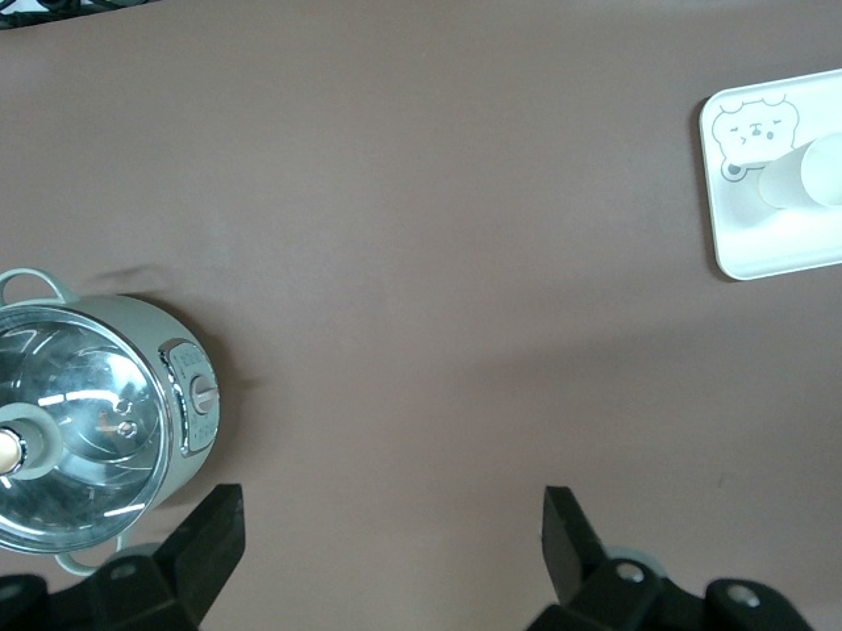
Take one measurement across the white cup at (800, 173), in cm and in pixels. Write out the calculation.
Actual span ≈ 6.4 cm
Endpoints: (800, 146), (800, 207)
Apparent span = 207 - 146 = 61 px
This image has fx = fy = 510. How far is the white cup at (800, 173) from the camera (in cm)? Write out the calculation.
Depth = focal length · actual span / apparent span = 510 · 6.4 / 61 = 53.5 cm
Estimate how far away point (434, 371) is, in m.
0.61
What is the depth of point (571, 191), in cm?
59.9
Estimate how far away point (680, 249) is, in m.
0.61
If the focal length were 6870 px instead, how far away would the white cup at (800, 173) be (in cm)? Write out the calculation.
Depth = focal length · actual span / apparent span = 6870 · 6.4 / 61 = 720.8 cm
